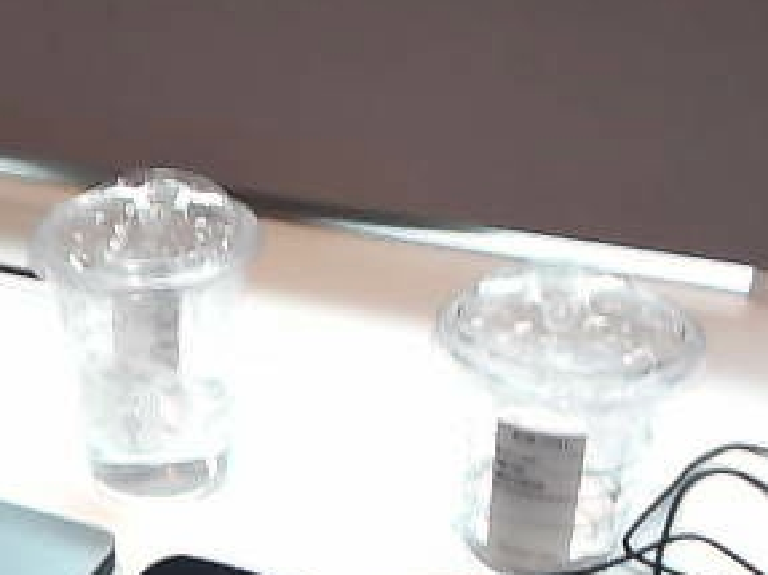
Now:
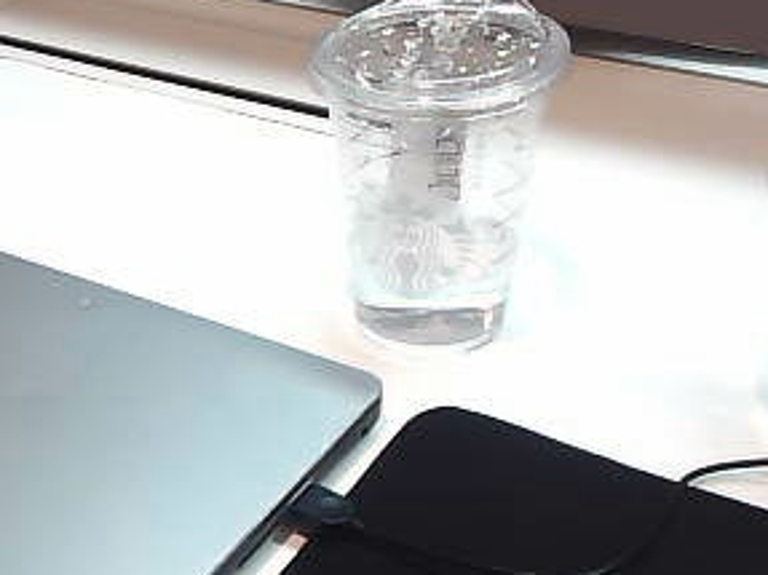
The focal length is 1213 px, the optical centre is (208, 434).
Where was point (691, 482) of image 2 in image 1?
out of view
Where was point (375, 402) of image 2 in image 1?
[110, 555]
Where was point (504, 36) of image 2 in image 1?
[201, 220]
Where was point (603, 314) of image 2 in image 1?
[314, 459]
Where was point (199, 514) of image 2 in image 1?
out of view
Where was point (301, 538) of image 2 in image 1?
out of view
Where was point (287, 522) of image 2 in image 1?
out of view
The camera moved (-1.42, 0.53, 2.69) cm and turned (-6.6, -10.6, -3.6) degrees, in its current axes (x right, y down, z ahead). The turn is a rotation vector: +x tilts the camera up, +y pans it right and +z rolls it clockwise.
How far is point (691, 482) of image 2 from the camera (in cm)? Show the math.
In image 1: out of view, so can't triangulate
Depth by eye ≈ 43.8 cm
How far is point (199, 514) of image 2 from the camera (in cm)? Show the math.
In image 1: out of view, so can't triangulate
Depth by eye ≈ 42.0 cm
